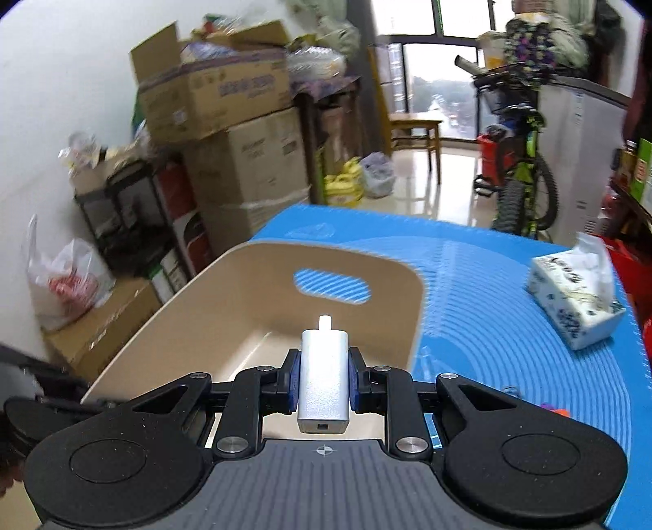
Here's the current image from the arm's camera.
Query: So how far away from us is the spot at [456, 131] in this picture? (Unit: meters)
Result: 2.509 metres.
Query: How far into the scene is the spot at [313, 164], counting from the camera? (Unit: meters)
Result: 1.209 metres.
Query: Which lies at the greater depth: the spot at [546, 259] or the spot at [531, 74]?
Result: The spot at [531, 74].
